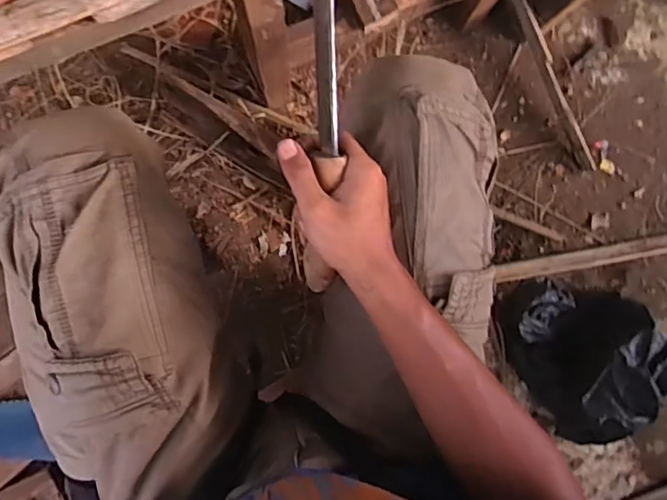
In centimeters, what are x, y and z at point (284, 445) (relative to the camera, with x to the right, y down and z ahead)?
(-4.4, 17.5, 50.4)

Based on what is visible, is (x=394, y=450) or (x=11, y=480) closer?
(x=394, y=450)

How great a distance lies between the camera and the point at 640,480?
2.812ft

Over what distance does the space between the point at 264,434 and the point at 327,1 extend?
37.9 cm

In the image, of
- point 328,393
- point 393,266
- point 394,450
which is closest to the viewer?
point 393,266

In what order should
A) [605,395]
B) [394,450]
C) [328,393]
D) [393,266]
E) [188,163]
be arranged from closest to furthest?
[393,266], [394,450], [328,393], [605,395], [188,163]

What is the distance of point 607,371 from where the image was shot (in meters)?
0.771

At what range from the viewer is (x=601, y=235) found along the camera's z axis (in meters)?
0.889

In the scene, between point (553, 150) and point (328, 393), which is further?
point (553, 150)

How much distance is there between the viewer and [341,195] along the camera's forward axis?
428mm

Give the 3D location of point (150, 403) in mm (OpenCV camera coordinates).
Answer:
(-145, 122, 452)

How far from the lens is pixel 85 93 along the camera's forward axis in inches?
33.98

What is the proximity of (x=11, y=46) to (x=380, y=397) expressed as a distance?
404mm

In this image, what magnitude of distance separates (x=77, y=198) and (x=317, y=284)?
20.9 cm

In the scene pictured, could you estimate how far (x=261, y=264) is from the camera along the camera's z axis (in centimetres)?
85.4

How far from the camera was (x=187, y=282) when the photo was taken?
50.6cm

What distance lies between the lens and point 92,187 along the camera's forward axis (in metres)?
0.463

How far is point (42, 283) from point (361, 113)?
0.971 ft

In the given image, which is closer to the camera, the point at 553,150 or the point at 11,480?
the point at 11,480

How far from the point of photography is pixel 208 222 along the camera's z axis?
2.795 feet

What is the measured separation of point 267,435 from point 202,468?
0.231ft

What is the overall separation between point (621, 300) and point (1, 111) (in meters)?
0.982

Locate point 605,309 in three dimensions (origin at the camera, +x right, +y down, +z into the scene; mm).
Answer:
(413, 90, 835)
